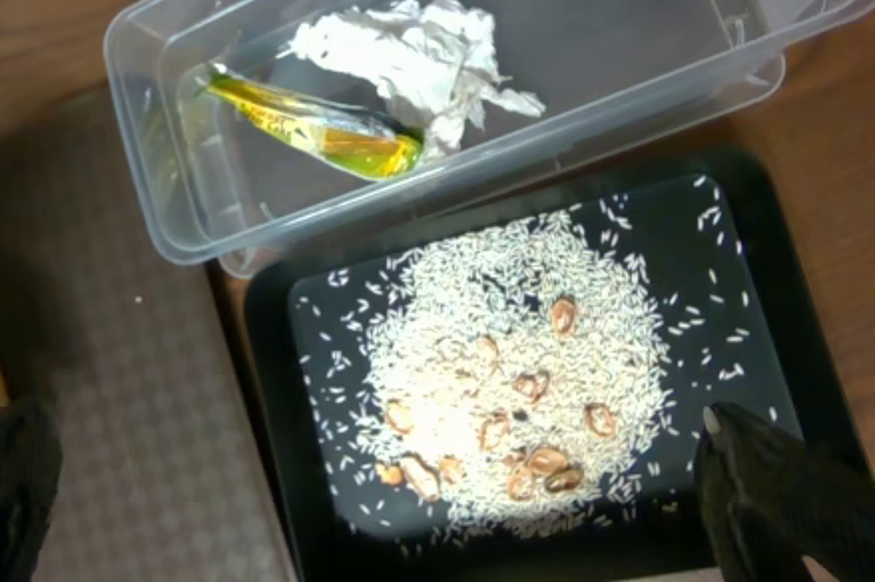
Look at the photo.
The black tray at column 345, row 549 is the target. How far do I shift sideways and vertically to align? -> left 15 mm; down 253 mm
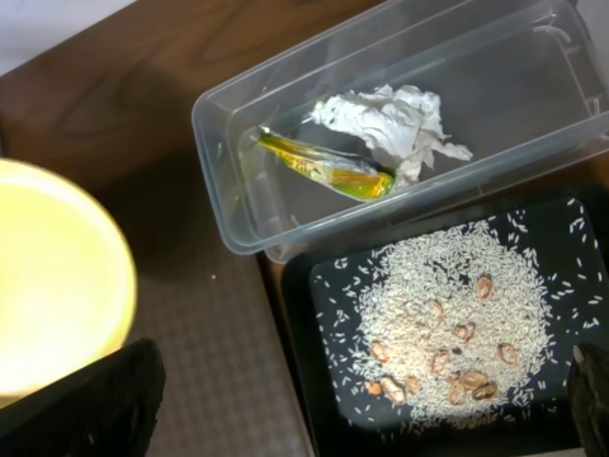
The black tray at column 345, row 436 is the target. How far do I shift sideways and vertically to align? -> left 15 mm; down 253 mm
